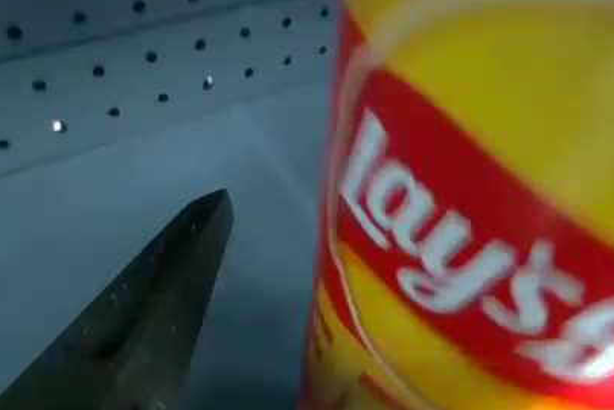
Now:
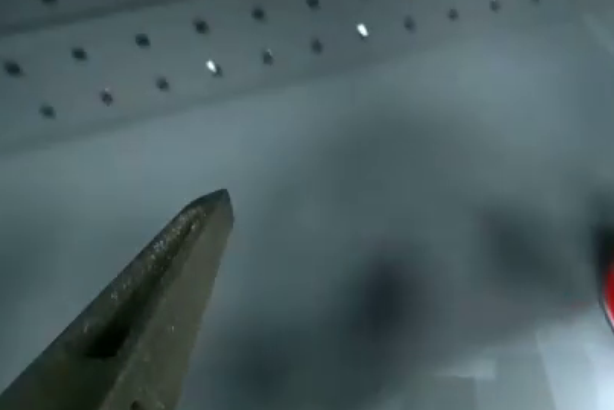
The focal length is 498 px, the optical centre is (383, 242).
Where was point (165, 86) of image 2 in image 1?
out of view
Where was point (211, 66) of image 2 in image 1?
out of view
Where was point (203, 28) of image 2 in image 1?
out of view
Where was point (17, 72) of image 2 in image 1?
out of view
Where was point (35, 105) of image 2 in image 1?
out of view
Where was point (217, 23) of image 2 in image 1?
out of view
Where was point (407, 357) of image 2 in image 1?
out of view
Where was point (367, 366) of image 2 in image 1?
out of view
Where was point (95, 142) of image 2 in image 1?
out of view
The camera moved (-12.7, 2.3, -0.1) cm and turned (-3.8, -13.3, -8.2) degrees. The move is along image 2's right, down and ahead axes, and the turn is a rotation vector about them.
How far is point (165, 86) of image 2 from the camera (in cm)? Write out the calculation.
Match in image 1: out of view, so can't triangulate
Estimated depth: about 22.9 cm
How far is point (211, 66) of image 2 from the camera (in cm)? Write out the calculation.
Match in image 1: out of view, so can't triangulate
Estimated depth: about 22.7 cm
